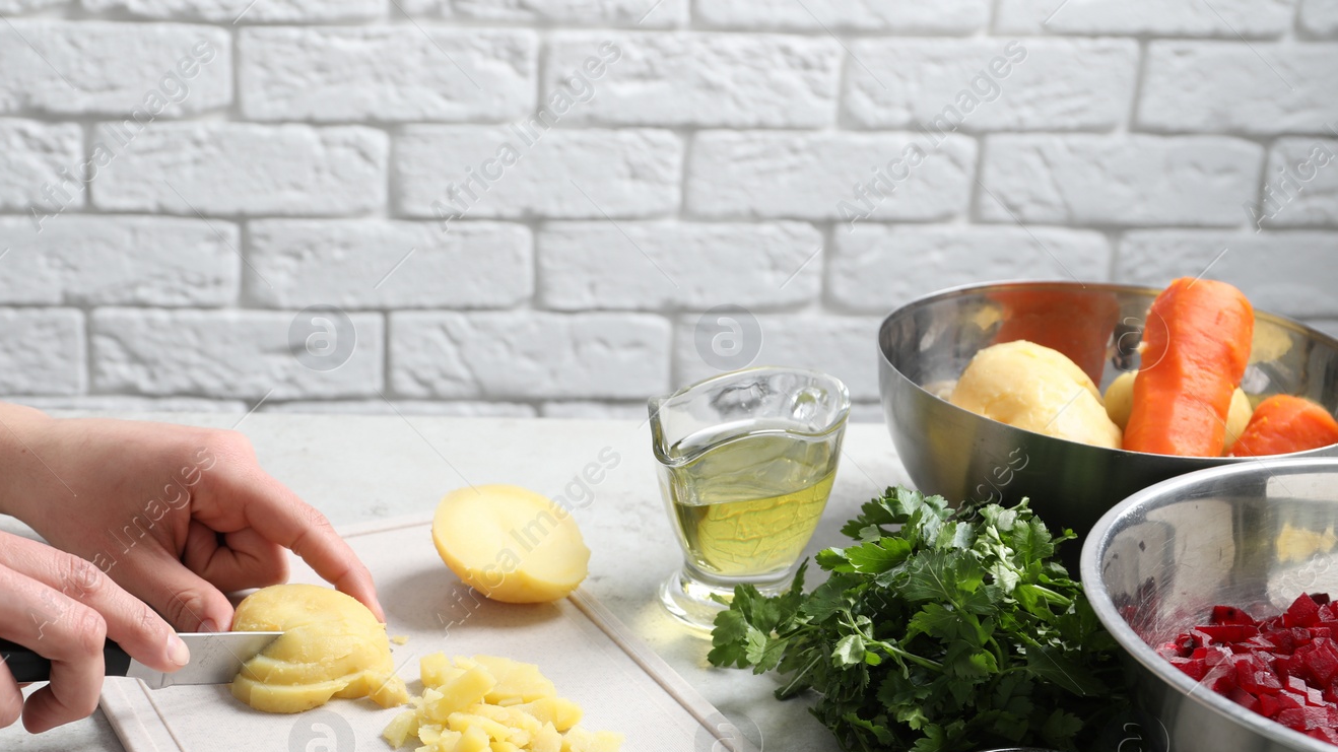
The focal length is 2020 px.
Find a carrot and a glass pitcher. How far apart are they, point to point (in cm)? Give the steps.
Carrot: pixel (1189, 368), depth ≈ 91.4 cm
Glass pitcher: pixel (744, 479), depth ≈ 89.2 cm
Offset across the image ≈ 21.0 cm
Depth offset = 91.4 − 89.2 = 2.2 cm
Straight-line distance = √(offset across the image² + depth offset²) = √(21.0² + 2.2²) = 21.1 cm
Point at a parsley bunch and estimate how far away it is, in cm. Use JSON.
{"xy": [932, 644], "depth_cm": 78.7}
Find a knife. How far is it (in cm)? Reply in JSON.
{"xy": [200, 665], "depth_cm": 81.8}
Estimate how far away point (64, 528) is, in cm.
90.3
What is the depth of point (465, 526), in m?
0.907
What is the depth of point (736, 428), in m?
0.911
